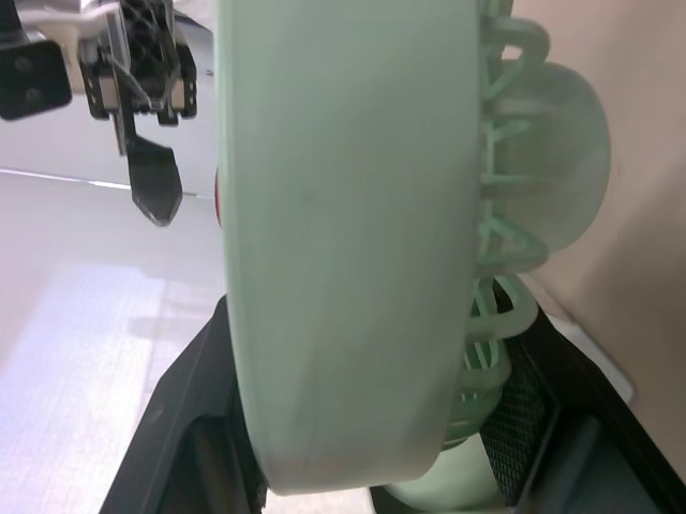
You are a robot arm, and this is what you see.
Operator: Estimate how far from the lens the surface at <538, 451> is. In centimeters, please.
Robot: around 6.2 cm
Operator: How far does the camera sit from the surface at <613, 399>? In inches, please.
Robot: around 2.4 in
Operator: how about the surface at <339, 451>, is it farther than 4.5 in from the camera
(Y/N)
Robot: N
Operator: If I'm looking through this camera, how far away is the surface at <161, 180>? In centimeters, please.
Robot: around 24.8 cm
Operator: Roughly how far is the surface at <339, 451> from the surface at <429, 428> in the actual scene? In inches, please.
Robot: around 0.5 in
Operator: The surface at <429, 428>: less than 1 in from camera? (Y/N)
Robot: N
